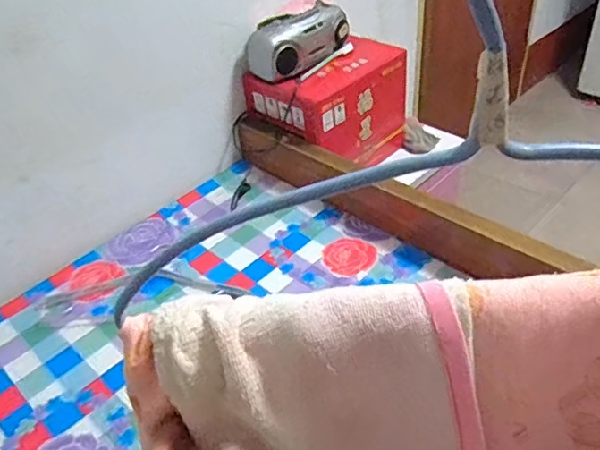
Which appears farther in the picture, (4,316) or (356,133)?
(356,133)

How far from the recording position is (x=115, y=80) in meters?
1.136

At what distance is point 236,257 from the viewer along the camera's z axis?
1154 mm

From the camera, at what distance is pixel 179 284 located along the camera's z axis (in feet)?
3.614

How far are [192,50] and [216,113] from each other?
15.3cm

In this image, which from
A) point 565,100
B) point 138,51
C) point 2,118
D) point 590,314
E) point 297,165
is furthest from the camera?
point 565,100

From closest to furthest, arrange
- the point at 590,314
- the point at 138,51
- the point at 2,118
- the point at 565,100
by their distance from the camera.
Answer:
the point at 590,314 → the point at 2,118 → the point at 138,51 → the point at 565,100

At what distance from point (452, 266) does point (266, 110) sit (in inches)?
21.65

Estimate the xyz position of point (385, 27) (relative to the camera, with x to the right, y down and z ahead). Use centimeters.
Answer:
(24.2, -55.8, 156.0)

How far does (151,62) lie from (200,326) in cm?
96.0

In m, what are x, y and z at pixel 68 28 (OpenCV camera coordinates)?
(-0.433, -0.368, 1.035)

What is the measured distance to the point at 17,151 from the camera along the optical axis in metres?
1.042

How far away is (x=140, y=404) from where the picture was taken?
362 millimetres

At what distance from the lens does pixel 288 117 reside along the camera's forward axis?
1.256 m

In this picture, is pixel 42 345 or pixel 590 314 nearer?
pixel 590 314

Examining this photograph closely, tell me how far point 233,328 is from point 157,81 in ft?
3.212

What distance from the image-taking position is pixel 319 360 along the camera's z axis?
32.2 cm

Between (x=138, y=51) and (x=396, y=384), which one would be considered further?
(x=138, y=51)

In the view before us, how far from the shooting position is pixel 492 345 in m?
0.314

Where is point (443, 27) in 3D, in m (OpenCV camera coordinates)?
(0.461, -0.636, 1.779)

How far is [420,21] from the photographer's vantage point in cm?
168.5

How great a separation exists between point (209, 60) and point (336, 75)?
289 millimetres

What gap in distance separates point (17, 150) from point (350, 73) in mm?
711
